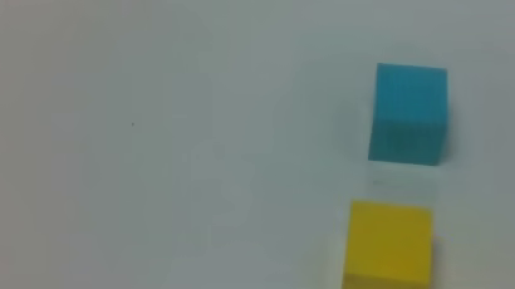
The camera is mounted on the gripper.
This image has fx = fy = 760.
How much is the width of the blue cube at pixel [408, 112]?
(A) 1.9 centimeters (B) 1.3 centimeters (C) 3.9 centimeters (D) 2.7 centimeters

C

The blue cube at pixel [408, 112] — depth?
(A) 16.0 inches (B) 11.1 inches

A

